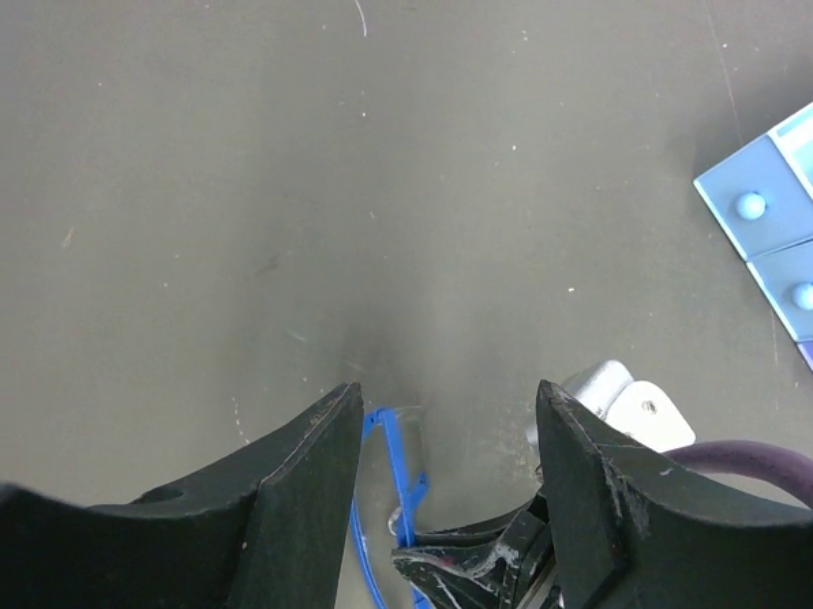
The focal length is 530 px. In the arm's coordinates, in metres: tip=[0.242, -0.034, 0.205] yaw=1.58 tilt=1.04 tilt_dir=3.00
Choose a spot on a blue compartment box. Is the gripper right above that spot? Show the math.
Blue compartment box: pixel (798, 183)
Spot straight below the gripper: (378, 402)
Error right in the picture ≈ 0.250 m
Error up in the picture ≈ 0.135 m
Picture right, in the arm's axes = (cos(yaw), sin(yaw)) = (cos(1.58), sin(1.58)) = (-0.009, 1.000)
Picture up, in the arm's axes = (-sin(yaw), cos(yaw)) = (-1.000, -0.009)
Move = error right × picture right + error up × picture up = 0.250 × (-0.009, 1.000) + 0.135 × (-1.000, -0.009) = (-0.137, 0.249) m
Goal = tip + move = (0.242, -0.034) + (-0.137, 0.249) = (0.105, 0.215) m
Length of the move = √((-0.137)² + 0.249²) = 0.284 m
Lined up (within 0.02 m)? 0.284 ≥ 0.02, so no
